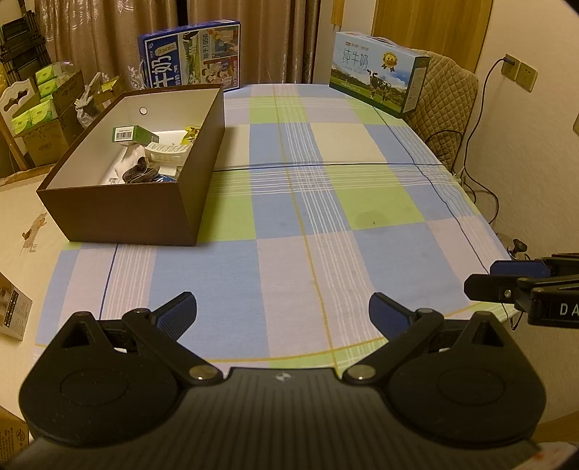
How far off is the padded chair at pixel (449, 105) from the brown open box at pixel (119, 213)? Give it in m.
Measured in 3D, the distance from the brown open box at pixel (119, 213) to the padded chair at pixel (449, 105) is 1.095 m.
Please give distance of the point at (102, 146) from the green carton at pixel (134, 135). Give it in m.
The 3D distance between the point at (102, 146) and the green carton at pixel (134, 135) comes to 0.101 m.
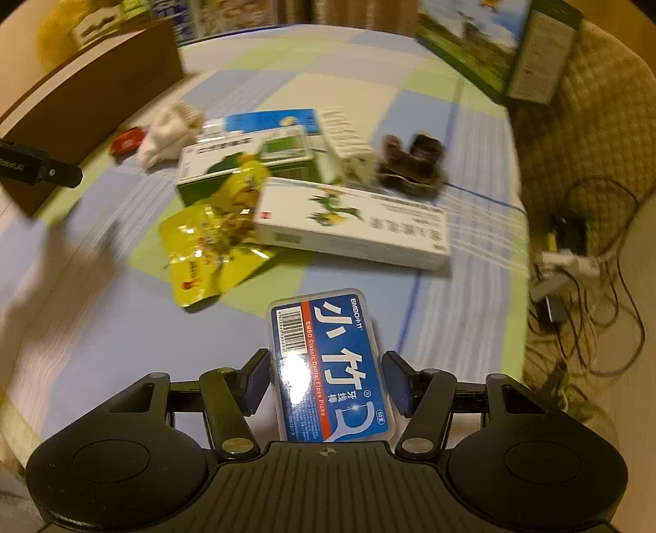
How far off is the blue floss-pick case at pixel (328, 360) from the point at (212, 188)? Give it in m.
Measured in 3D, the distance from the point at (212, 188) to the blue floss-pick case at pixel (328, 360) is 0.173 m.
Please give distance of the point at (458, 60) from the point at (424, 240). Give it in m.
The 3D distance between the point at (458, 60) and the point at (424, 240) comes to 0.400 m.
